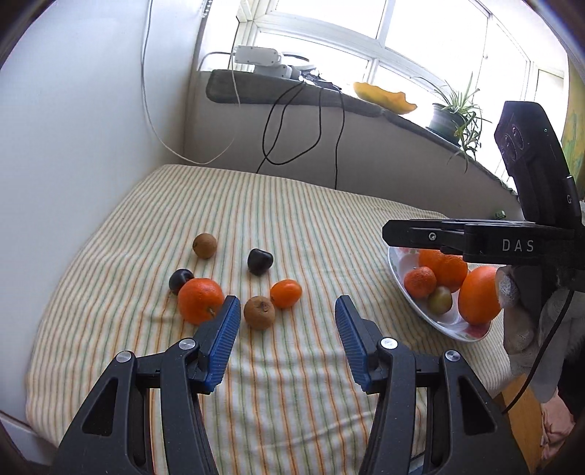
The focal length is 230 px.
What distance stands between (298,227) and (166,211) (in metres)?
0.178

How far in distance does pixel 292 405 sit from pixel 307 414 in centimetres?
1.3

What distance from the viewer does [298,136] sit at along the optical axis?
0.469 m

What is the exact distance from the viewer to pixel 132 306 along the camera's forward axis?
0.152 metres

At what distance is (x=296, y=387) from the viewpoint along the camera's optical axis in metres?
0.135

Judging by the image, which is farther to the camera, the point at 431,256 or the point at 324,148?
the point at 324,148

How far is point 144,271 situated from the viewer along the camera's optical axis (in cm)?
18.3

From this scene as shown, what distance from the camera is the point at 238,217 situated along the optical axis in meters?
0.284

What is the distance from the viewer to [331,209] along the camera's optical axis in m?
0.355

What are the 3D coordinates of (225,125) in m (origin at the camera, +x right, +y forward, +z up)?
(-0.141, 0.447, 0.269)

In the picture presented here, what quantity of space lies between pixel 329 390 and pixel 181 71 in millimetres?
552

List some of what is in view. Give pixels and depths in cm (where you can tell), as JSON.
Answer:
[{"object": "yellow dish", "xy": [384, 97], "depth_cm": 43.5}, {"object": "floral white plate", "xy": [397, 269]}, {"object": "small mandarin", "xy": [286, 293], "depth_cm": 18.4}, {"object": "potted plant", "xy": [452, 113], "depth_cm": 43.8}, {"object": "greenish fruit", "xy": [440, 300], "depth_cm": 20.0}]

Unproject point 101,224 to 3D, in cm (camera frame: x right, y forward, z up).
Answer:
(-24.2, 21.7, 2.5)

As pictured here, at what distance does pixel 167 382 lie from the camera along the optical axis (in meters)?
0.054

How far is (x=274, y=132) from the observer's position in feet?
1.506

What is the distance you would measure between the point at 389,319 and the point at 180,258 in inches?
8.73

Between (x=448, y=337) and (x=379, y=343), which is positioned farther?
(x=448, y=337)

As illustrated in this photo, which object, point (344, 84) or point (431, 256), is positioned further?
point (344, 84)
